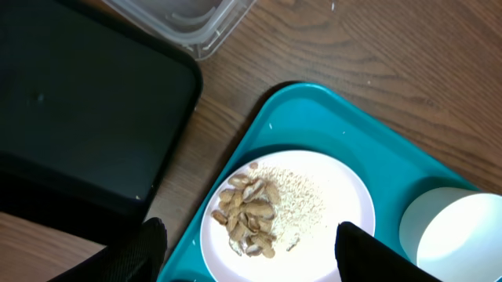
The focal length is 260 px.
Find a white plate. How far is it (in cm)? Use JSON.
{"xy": [311, 265], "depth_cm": 29.6}
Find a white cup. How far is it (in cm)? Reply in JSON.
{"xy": [450, 227], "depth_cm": 30.4}
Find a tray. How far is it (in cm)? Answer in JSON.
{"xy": [307, 120], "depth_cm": 26.1}
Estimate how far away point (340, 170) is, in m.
0.26
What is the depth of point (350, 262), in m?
0.08
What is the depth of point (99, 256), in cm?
6.4
